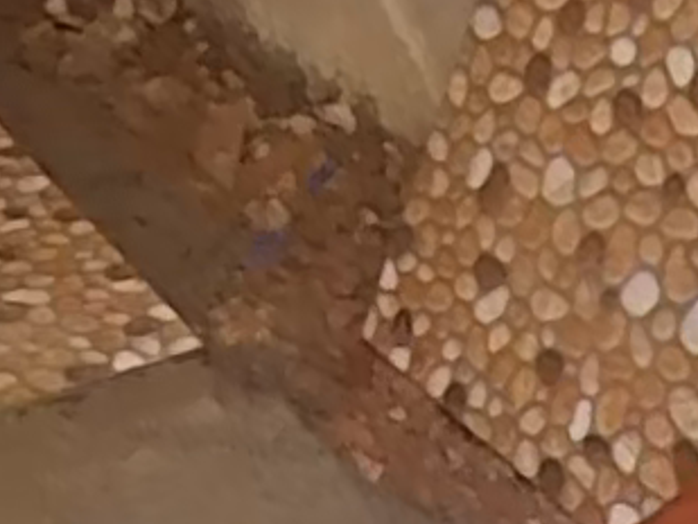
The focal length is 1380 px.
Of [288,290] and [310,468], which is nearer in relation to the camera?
[310,468]

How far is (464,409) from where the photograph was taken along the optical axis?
986mm

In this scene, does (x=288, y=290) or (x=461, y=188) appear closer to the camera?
(x=461, y=188)

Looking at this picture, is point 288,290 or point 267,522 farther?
point 288,290

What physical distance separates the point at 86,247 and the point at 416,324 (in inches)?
11.24

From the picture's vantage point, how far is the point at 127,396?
37.79 inches

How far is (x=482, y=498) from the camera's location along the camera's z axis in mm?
930

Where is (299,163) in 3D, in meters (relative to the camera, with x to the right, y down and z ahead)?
(-0.047, -0.094, 1.320)

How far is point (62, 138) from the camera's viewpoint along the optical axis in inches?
56.24

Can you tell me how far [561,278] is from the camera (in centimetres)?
92.2

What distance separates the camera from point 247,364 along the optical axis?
1.009m

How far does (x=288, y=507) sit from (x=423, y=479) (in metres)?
0.130

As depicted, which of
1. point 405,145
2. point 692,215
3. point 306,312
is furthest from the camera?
point 405,145

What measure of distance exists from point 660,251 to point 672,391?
0.287ft

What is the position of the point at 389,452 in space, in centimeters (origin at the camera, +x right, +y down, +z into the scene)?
(2.8, 13.2, 95.9)

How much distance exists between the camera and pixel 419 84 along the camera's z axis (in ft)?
4.091

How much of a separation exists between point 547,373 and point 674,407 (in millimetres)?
117

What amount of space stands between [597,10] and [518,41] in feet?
0.238

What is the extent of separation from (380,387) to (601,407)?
0.672ft

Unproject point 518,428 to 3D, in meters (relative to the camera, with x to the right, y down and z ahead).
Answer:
(0.116, 0.114, 0.943)

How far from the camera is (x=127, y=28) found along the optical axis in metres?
1.596

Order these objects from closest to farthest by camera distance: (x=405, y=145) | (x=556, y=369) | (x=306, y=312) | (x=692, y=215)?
(x=692, y=215) → (x=556, y=369) → (x=306, y=312) → (x=405, y=145)

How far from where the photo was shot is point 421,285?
1.039 meters
